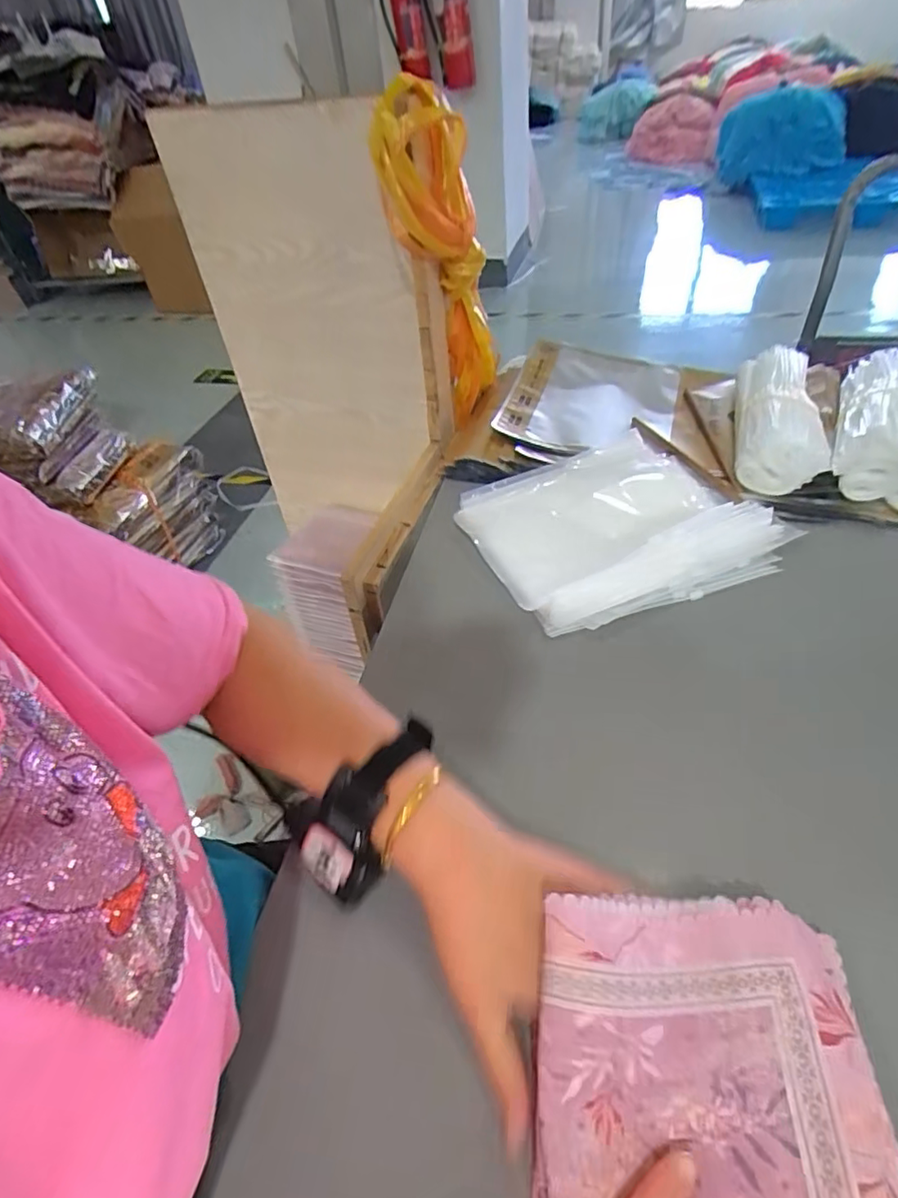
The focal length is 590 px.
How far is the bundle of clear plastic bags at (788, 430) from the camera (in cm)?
65.9
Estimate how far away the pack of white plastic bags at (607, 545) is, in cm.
59.4
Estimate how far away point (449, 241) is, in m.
0.615
